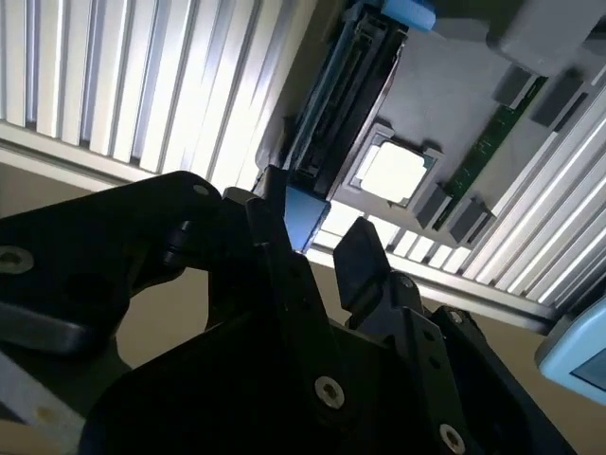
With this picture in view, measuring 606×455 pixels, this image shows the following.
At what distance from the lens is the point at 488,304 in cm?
40.1

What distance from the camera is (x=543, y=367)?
1.283 feet

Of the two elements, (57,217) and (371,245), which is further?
(371,245)

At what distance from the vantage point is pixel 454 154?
0.302 metres

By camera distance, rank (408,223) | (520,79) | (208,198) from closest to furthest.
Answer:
(208,198) → (520,79) → (408,223)

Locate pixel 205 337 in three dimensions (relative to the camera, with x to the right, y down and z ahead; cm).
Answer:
(-1.9, 2.0, 7.1)

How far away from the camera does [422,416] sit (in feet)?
0.222

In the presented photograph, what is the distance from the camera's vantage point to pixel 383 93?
0.450ft

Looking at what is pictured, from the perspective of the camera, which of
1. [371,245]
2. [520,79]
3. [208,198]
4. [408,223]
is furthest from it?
[408,223]

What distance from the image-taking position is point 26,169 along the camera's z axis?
0.310m

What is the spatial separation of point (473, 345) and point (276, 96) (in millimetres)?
237

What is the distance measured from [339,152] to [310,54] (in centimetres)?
15.3

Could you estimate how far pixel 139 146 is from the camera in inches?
11.93

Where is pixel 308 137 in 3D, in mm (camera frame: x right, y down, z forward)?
(2, -37, 149)

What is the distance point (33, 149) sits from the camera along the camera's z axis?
30.6 centimetres

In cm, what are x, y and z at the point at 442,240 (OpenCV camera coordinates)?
(12.9, 0.9, 34.5)

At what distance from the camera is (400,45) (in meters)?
0.128

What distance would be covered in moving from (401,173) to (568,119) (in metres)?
0.123

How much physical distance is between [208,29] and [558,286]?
1.333ft

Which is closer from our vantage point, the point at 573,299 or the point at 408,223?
the point at 408,223

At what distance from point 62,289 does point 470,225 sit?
31.1 cm

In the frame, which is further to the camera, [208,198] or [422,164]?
[422,164]

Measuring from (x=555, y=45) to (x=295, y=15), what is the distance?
0.174 m
